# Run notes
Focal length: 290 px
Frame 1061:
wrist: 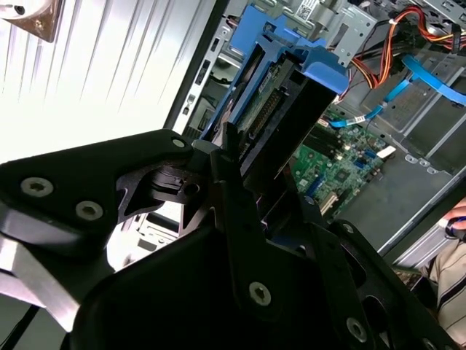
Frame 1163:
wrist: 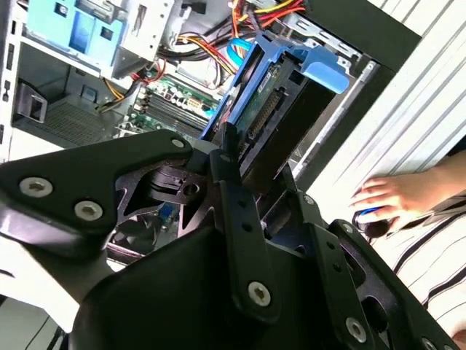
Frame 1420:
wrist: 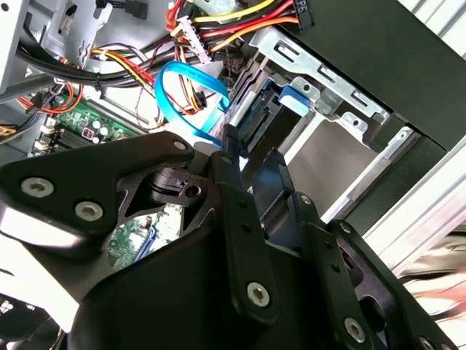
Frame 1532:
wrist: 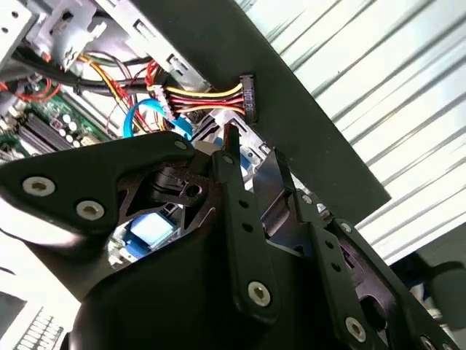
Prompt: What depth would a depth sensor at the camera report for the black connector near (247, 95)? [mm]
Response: 139 mm

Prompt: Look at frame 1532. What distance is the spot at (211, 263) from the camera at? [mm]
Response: 76 mm

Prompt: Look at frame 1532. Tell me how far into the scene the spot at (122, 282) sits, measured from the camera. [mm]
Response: 61 mm

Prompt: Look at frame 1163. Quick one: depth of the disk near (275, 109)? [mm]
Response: 123 mm

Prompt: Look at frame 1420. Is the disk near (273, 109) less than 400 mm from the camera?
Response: yes

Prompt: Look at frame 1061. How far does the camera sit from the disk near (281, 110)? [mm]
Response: 119 mm

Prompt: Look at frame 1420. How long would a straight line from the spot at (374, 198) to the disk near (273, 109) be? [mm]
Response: 78 mm

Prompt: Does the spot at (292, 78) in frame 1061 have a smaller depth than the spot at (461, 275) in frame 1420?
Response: yes

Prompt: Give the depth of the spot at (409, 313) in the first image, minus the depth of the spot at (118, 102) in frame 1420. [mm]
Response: -214 mm

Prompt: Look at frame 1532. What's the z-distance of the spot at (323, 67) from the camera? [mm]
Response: 315 mm

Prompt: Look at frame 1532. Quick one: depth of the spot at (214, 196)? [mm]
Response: 98 mm

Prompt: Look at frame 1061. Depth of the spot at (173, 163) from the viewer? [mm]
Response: 103 mm

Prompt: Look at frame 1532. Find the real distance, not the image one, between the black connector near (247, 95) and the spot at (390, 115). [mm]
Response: 273 mm

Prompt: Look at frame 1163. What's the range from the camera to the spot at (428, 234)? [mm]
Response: 632 mm

